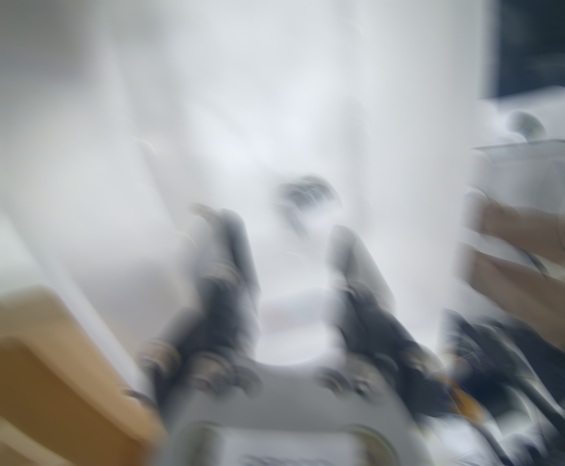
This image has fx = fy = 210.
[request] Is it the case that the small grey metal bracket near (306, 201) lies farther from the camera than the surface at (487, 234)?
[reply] No
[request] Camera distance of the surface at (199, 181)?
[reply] 165 millimeters
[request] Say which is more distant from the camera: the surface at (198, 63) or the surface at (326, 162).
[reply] The surface at (326, 162)
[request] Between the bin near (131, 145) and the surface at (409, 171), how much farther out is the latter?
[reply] 35 millimeters
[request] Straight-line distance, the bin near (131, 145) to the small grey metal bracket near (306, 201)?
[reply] 134 millimeters
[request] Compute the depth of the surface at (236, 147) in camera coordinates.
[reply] 159 millimeters
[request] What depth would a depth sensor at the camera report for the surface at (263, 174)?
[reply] 170 millimeters
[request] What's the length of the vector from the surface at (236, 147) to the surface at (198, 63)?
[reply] 57 millimeters
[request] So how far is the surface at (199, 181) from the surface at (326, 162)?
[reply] 103 millimeters
